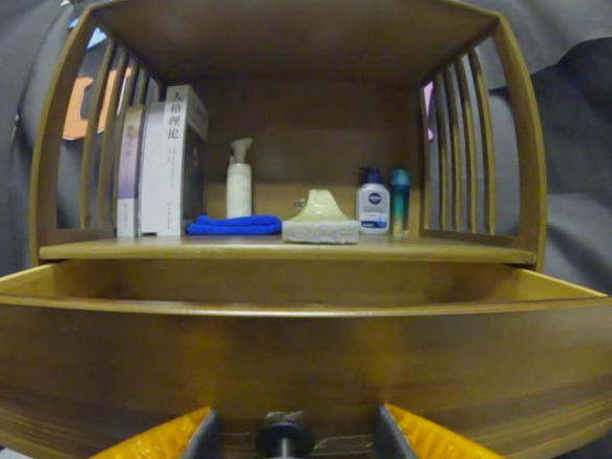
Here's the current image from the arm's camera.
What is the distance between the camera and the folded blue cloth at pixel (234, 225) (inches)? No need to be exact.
19 inches.
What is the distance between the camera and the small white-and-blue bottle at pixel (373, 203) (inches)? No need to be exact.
24 inches.
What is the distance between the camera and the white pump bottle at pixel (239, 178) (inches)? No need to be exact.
23 inches.
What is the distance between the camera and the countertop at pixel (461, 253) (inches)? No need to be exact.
12 inches.
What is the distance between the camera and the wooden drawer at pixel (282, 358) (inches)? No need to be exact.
5 inches.
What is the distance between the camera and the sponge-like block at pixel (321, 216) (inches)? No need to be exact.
12 inches.
